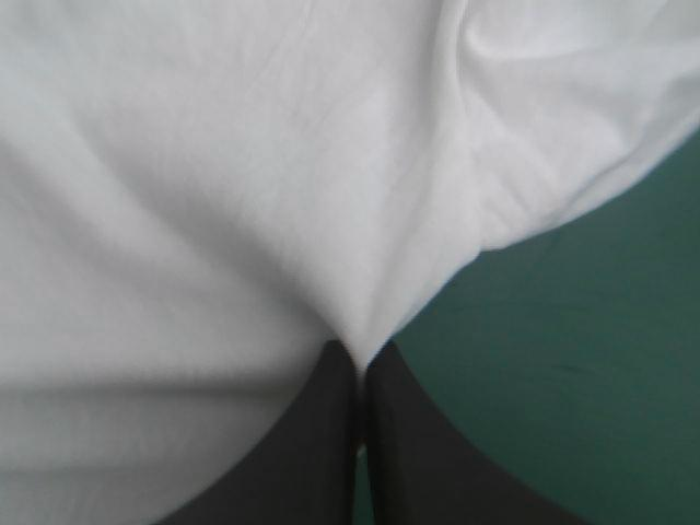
Camera distance of the surface at <582, 476>?
1) 193 millimeters 2) 100 millimeters
Answer:
1
What's the range from the camera to the surface at <532, 113>?
1) 170 millimeters 2) 322 millimeters
Answer:
1
Quick sanity check: the surface at <609, 252> more than 400 millimeters out from the camera?
1) No 2) Yes
Answer:
1
Answer this for the image: the surface at <578, 422> closer to the camera than the surface at <448, 442>?
1) No 2) Yes
Answer:
1
Between the surface at <500, 389> and the surface at <411, 506>, which is nearer the lens?
1) the surface at <411, 506> 2) the surface at <500, 389>
Answer:
1
Any idea how far the surface at <582, 476> is from the surface at <609, 252>?
1) 149 millimeters 2) 81 millimeters
Answer:
2
